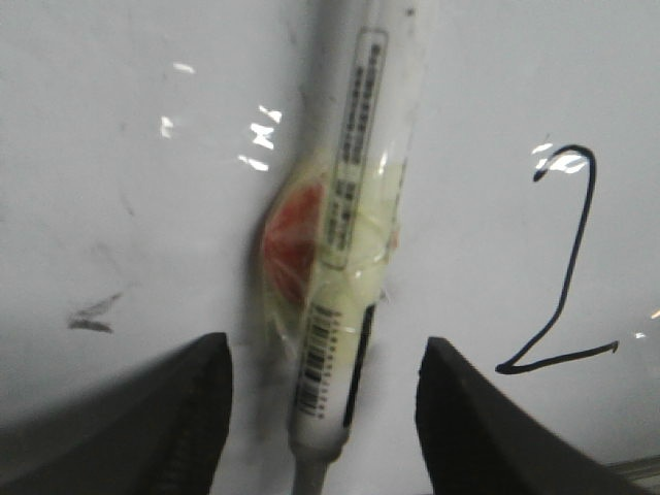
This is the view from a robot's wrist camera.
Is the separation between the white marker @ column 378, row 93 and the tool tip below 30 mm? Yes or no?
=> No
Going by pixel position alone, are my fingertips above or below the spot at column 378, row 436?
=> Above
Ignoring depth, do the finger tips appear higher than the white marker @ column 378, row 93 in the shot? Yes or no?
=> No
